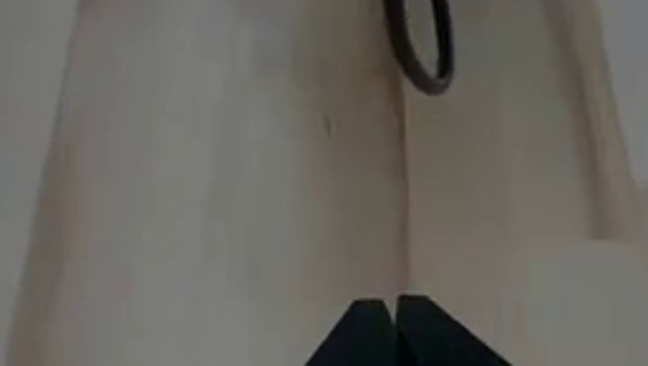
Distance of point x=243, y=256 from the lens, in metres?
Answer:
0.297
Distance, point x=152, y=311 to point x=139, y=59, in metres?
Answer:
0.110
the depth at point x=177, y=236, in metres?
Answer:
0.297
